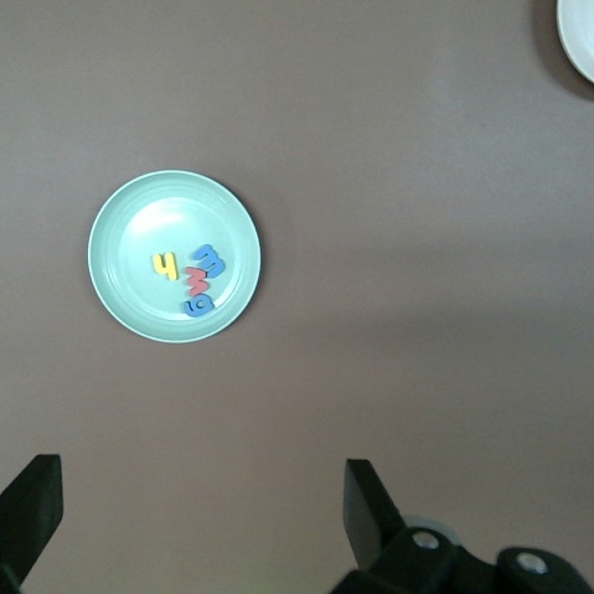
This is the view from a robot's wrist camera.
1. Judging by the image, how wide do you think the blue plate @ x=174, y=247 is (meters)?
0.199 meters
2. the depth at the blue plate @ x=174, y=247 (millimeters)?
571 millimeters
